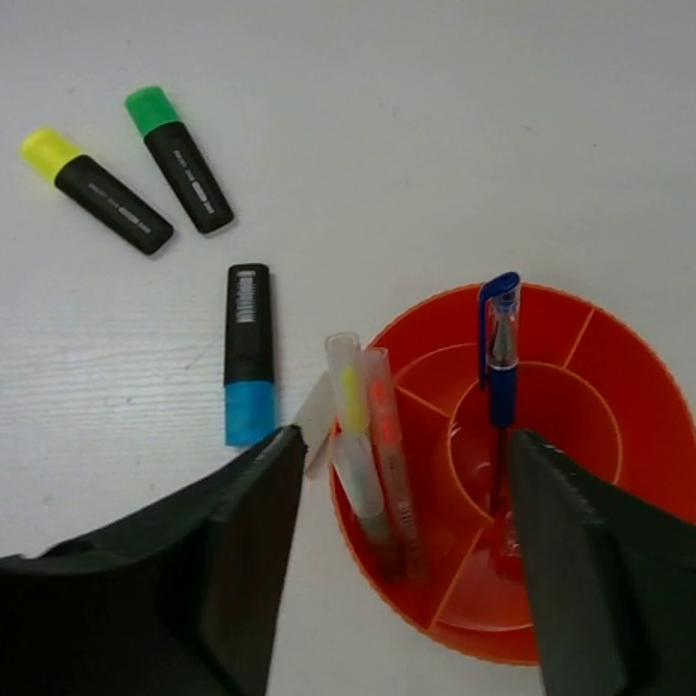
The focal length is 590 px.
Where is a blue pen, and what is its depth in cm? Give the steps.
Location: (498, 352)
Edges: (478, 350), (517, 352)
Size in the image = √((517 − 478)² + (352 − 350)²) = 39 px
Real size ≈ 1.3 cm
Distance = focal length × real size / size in the image = 590 × 1.3 / 39 = 19.7 cm
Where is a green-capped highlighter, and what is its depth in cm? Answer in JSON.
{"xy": [181, 158], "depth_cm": 35.4}
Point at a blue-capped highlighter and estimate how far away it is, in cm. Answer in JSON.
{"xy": [248, 352], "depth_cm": 31.9}
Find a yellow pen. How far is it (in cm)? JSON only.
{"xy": [354, 436], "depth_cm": 22.8}
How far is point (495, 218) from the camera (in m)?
0.37
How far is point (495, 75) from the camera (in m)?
0.41
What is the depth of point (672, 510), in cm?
24.0
